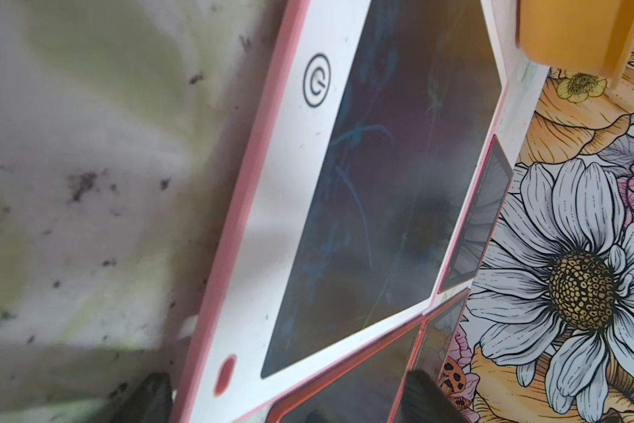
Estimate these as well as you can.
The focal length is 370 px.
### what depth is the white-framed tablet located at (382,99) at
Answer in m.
0.13

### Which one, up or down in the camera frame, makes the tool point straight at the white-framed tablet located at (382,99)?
up

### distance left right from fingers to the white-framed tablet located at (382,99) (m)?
right 0.03

